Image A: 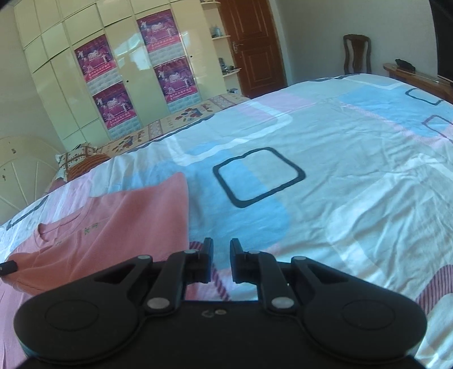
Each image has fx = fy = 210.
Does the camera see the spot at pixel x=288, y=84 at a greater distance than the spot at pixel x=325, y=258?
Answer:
Yep.
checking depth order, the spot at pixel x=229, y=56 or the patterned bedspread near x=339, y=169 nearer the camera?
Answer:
The patterned bedspread near x=339, y=169.
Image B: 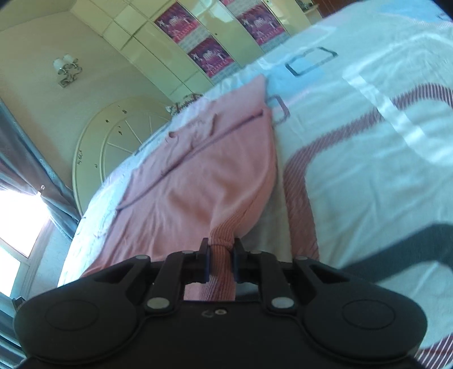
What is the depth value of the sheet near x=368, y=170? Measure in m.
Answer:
~0.16 m.
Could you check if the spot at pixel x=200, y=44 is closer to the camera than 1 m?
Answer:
Nope.
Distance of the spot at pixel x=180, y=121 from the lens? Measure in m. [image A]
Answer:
~1.57 m.
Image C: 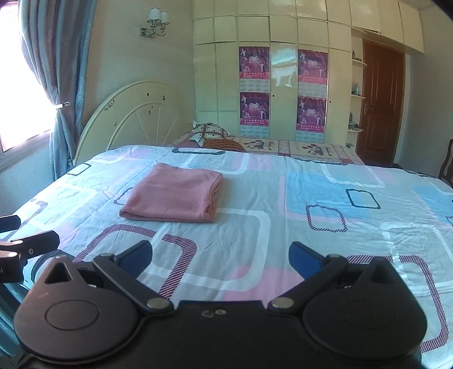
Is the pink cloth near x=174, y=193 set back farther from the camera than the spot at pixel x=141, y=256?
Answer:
Yep.
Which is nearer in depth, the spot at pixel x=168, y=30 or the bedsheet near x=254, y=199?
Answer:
The bedsheet near x=254, y=199.
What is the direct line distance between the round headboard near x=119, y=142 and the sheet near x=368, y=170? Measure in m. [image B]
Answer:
~1.80 m.
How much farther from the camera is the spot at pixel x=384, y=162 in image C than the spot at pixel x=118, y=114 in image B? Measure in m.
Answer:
1.14 m.
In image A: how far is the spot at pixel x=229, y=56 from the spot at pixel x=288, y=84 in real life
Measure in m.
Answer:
~1.14 m.
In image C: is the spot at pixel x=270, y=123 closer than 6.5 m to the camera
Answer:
Yep.
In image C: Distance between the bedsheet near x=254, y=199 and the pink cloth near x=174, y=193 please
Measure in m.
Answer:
~0.22 m.
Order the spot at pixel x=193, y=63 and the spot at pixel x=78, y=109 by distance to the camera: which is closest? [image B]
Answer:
The spot at pixel x=78, y=109.
